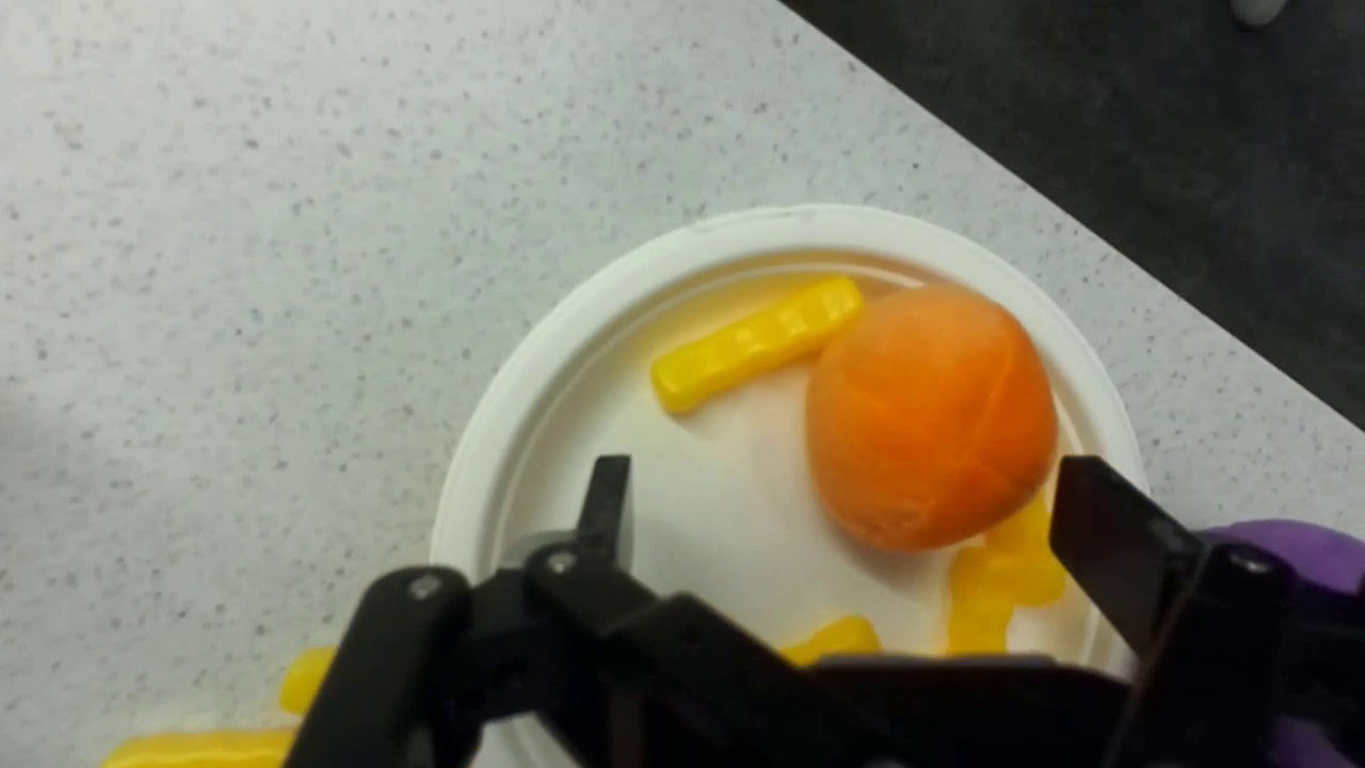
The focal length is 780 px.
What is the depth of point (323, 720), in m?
0.09
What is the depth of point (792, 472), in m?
0.19
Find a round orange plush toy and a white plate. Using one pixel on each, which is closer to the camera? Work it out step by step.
Round orange plush toy: pixel (931, 417), depth ≈ 15.1 cm
White plate: pixel (737, 540), depth ≈ 19.1 cm
Depths: 15.1 < 19.1
Closer to the camera: round orange plush toy
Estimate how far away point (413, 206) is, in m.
0.18
